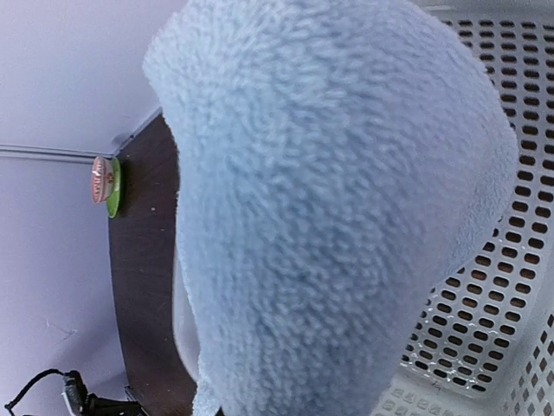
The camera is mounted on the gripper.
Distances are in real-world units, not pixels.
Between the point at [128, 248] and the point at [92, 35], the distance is 458 millimeters.
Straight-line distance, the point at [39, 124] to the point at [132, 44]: 401 millimeters.
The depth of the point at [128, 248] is 599 millimeters.
